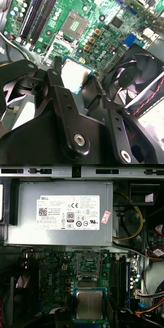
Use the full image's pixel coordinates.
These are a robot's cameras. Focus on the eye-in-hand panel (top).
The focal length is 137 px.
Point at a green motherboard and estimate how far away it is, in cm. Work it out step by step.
Position in the image: (109, 31)
Edge pixels: (14, 36), (157, 36)
Apparent span = 157 - 14 = 143 px
Physical span ≈ 27.0 cm
Depth = focal length × physical span / apparent span = 137 × 27.0 / 143 = 25.9 cm
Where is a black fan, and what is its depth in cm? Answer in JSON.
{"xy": [133, 79], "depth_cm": 20.0}
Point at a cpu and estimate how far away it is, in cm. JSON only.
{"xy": [75, 73], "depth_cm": 14.9}
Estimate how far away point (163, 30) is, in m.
0.228
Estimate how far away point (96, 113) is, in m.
0.115
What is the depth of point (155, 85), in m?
0.169
